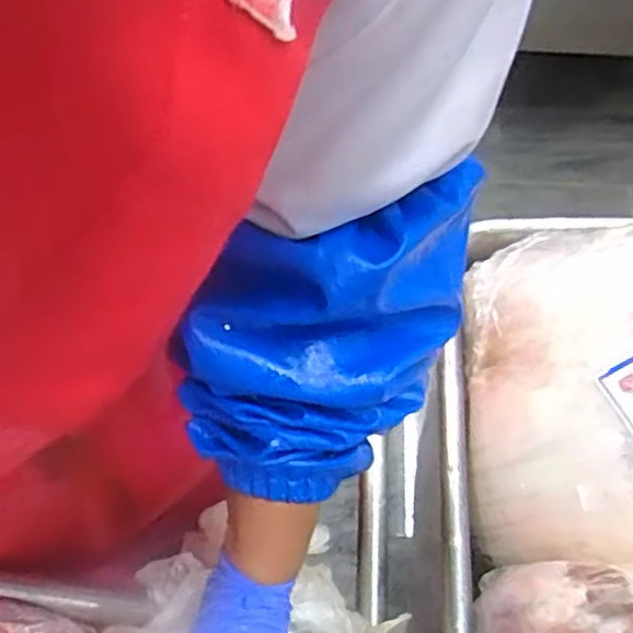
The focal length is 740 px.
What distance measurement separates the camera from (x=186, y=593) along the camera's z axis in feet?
1.359

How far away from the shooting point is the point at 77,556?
46.8 centimetres

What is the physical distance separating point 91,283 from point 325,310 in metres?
0.157

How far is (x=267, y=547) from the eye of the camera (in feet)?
1.154

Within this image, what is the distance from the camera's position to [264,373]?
326 mm

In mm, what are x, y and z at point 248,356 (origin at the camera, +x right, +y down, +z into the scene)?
(-31, 19, 324)

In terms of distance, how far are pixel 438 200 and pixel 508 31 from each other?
63 mm

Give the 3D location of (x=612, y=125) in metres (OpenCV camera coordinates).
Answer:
(0.686, -0.423, 1.941)

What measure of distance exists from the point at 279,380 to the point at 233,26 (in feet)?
0.650

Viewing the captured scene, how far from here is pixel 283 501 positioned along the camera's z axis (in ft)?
1.146

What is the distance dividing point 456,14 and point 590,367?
368 millimetres

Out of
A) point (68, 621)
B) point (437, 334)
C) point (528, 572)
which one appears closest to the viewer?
point (437, 334)

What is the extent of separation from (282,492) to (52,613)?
192mm

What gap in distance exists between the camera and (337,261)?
29.4 centimetres

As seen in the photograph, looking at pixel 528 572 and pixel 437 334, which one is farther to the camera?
pixel 528 572

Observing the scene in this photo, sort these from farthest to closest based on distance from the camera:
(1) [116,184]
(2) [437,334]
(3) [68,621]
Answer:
(3) [68,621], (2) [437,334], (1) [116,184]

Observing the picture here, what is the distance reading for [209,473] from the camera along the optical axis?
1.657ft

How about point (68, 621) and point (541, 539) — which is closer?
point (68, 621)

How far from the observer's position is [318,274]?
0.965 ft

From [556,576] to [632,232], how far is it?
27.7cm

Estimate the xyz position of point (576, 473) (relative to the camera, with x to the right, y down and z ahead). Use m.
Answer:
(0.183, 0.115, 0.529)

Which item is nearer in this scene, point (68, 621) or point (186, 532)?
point (68, 621)

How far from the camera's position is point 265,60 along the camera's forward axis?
0.152 metres
